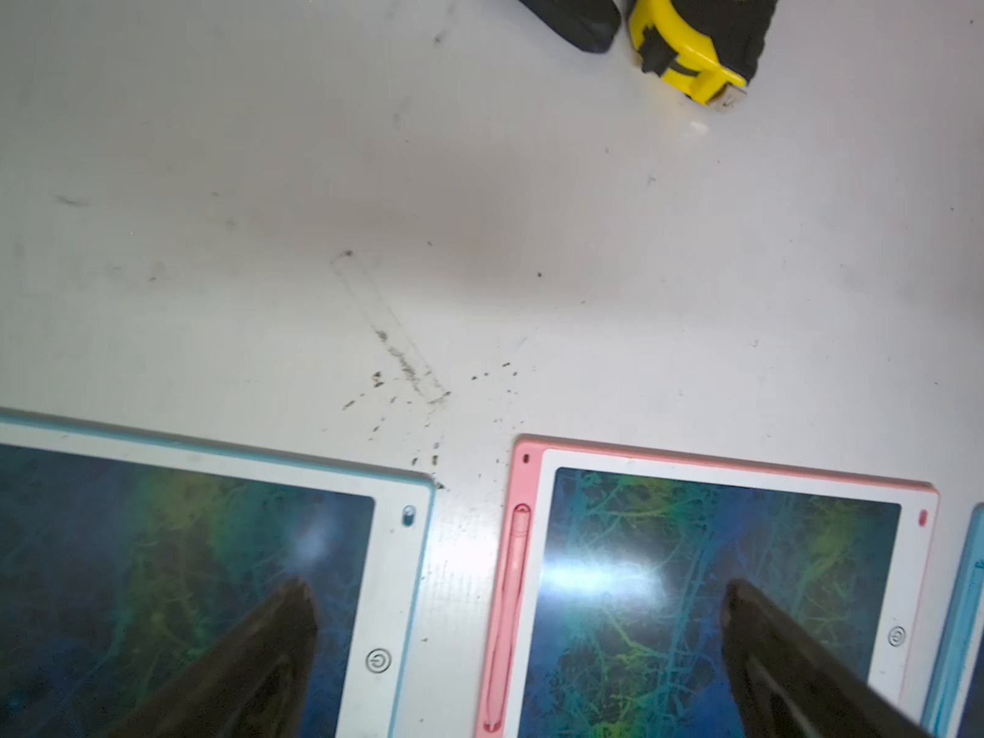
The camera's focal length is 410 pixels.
forward distance from the jaw tips along the gripper's pointing direction to the pink writing tablet at 728,469 (inches): 5
TCP move to the pink stylus at 508,626 (L/R, U/D, F/B) (inches; use signs: + is left and down and forward): (+0, +6, +3)
left/right shift for the pink writing tablet at 728,469 (inches; use signs: + is left): -5
